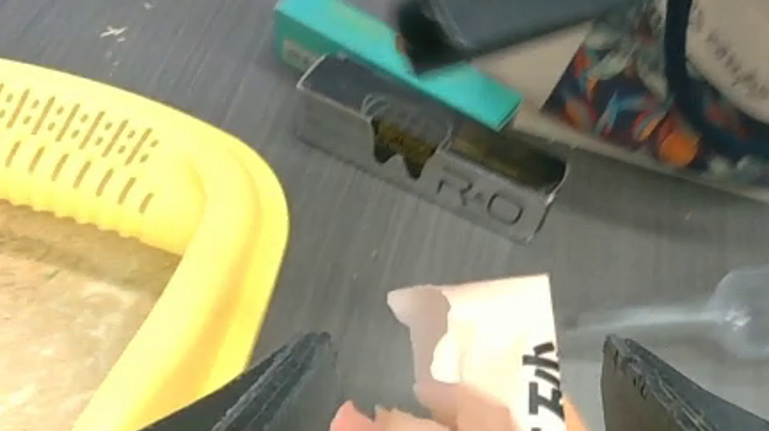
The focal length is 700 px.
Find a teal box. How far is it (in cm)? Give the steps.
Pixel: (317, 23)
Edge pixels: (276, 15), (501, 128)
Size in the image = sqrt((501 - 276)^2 + (128 - 15)^2) = 252 px
Actual size ≈ 18.3 cm
Distance from the camera = focal length * actual size / size in the image = 700 * 18.3 / 252 = 50.8 cm
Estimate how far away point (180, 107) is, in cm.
49.3
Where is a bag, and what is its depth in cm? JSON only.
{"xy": [762, 89], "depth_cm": 39.5}
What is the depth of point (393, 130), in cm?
46.1
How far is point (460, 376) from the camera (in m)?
0.24
